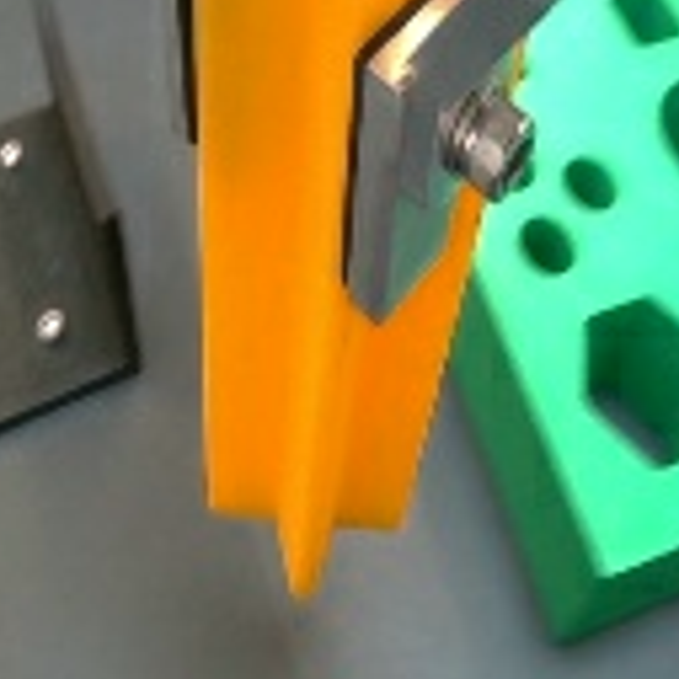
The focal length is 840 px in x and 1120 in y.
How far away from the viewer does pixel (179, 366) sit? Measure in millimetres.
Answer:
336 mm
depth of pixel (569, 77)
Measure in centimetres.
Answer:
35.4 cm
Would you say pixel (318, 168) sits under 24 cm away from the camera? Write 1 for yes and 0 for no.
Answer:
1
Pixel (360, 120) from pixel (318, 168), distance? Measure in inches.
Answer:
1.0 in
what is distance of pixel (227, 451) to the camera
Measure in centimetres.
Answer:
21.1 cm
